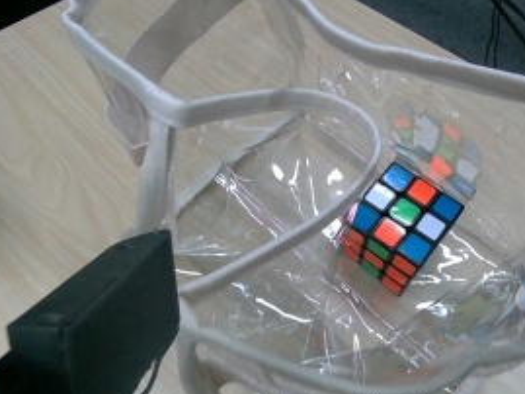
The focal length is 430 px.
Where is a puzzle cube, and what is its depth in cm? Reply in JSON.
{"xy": [404, 215], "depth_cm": 26.9}
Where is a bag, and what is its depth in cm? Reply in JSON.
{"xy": [332, 121], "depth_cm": 38.2}
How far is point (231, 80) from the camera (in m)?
0.407
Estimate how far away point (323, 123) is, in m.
0.381
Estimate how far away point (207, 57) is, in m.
0.423
